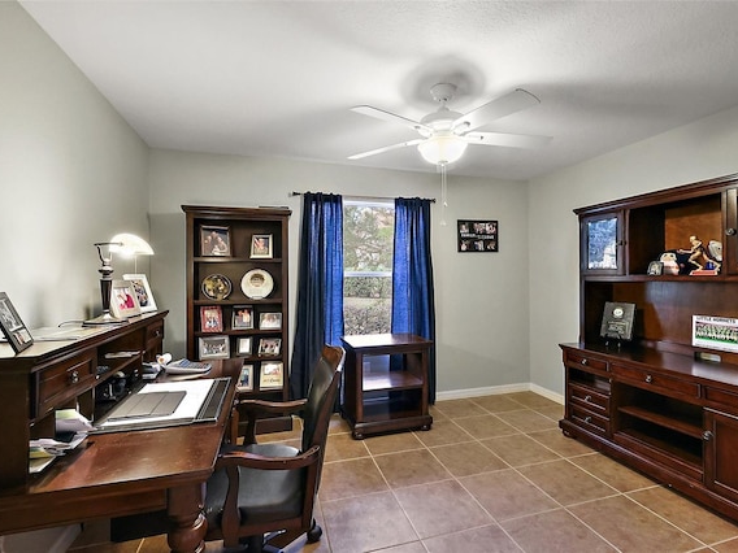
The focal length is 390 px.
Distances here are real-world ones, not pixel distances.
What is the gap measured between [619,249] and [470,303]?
69.0 inches

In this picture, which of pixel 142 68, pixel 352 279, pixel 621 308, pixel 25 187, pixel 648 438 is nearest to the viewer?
pixel 25 187

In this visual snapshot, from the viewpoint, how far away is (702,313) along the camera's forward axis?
2.87 meters

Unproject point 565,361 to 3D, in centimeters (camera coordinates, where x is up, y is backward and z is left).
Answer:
(-76, -344, -176)

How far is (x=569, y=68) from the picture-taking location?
216cm

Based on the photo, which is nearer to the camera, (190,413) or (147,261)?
(190,413)

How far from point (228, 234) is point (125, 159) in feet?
3.20

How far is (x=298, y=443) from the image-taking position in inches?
130

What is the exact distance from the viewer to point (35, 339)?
1437 mm

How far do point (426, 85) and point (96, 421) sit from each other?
2.42 metres

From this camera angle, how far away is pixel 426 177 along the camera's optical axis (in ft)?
14.5

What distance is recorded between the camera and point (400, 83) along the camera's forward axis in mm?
2328

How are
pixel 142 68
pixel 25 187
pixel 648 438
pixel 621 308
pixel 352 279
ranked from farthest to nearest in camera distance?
pixel 352 279
pixel 621 308
pixel 648 438
pixel 142 68
pixel 25 187

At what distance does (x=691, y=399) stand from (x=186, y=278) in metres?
3.91

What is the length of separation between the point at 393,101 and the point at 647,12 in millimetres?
1388

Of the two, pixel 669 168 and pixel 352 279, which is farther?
pixel 352 279

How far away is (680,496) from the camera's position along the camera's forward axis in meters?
2.45

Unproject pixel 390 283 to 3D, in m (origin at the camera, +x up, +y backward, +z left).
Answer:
(-0.08, -4.37, -0.25)

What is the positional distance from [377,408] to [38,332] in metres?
2.84

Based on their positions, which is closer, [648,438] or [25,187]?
[25,187]

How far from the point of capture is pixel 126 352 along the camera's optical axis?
86.3 inches

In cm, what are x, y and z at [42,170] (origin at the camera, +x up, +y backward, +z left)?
(49, -184, 151)

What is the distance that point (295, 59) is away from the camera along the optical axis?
2098 mm
